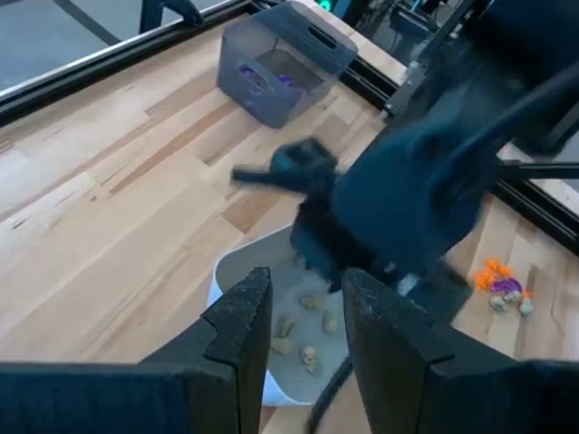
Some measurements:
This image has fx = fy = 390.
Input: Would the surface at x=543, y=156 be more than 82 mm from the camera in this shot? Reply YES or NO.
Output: YES
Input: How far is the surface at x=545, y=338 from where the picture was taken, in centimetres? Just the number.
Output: 53.6
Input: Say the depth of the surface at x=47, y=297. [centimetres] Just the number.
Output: 33.7
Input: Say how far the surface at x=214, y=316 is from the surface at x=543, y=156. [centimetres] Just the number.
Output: 18.5
